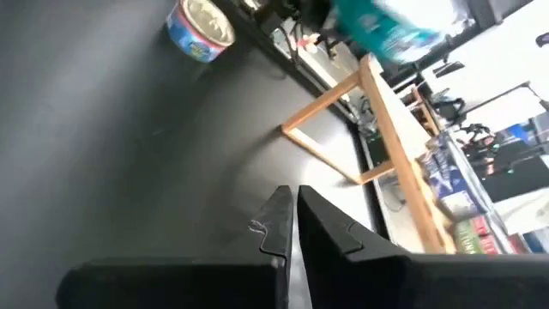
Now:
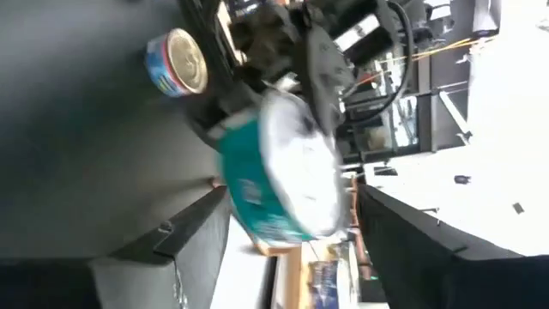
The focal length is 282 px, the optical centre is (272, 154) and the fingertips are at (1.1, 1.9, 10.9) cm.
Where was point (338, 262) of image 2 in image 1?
[447, 145]
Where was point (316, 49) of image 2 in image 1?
out of view
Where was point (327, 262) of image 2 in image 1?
[433, 151]
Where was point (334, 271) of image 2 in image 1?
[449, 153]
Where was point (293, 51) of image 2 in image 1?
out of view
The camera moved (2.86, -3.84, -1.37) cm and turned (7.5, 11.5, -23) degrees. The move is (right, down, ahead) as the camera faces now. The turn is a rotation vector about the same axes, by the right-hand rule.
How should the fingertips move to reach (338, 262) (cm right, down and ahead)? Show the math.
Same point in image 1: (447, 145)
Lens distortion: small
Without the rotation = (447, 145) rotated by (-7.5, -11.5, 23) degrees = (364, 234)
Parallax in y = 234 - 262 = -28 px
Pixels from centre = 234 - 154 = 80 px
Depth = (focal length * move down - pixels from centre * move ahead) / parallax = (282 * (-3.84) - 80 * (-1.37)) / (-28) = (-1082.88 - (-109.6)) / (-28) = -973.28 / (-28) = 34.8 cm
Right of the camera = (x - centre x) * depth / focal length = (338 - 272) * 34.8 / 282 = 8.1 cm
Down from the camera = (y - centre y) * depth / focal length = (262 - 154) * 34.8 / 282 = 13.3 cm
From the fingertips = (right, down, depth) - fingertips = (8.1, 13.3, 34.8) - (1.1, 1.9, 10.9) = (7.0, 11.4, 23.9) cm
Between the fingers? no
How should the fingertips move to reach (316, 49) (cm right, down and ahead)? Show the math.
Same point in image 1: out of view, so can't triangulate
Depth ~ 19.3 cm
Right of the camera = (x - centre x) * depth / focal length = (316 - 272) * 19.3 / 282 = 3.0 cm
Down from the camera = (y - centre y) * depth / focal length = (49 - 154) * 19.3 / 282 = -7.2 cm
From the fingertips = (right, down, depth) - fingertips = (3.0, -7.2, 19.3) - (1.1, 1.9, 10.9) = (1.9, -9.1, 8.4) cm
Between the fingers? no
